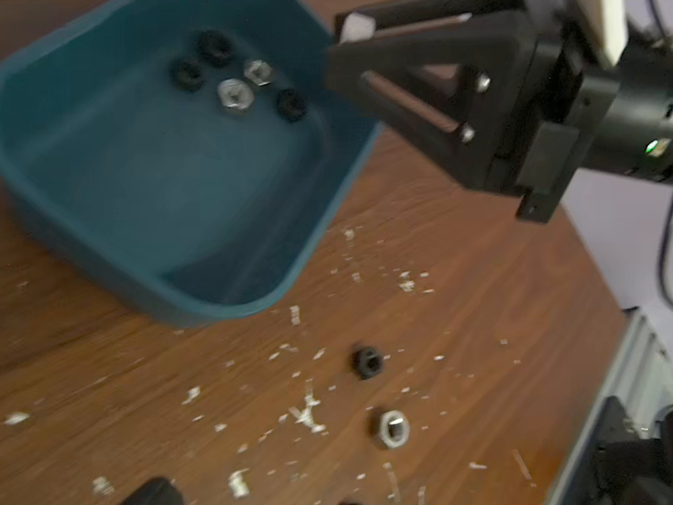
Q1. Numbering the items starting from the image's left edge, which gets number 1, the black nut at (366, 359) or the silver nut at (235, 93)?
A1. the silver nut

Q2. After swapping the positions of the black nut at (366, 359) and the silver nut at (235, 93) in an editor, which side of the silver nut at (235, 93) is the black nut at (366, 359) on, left or right?
A2. left

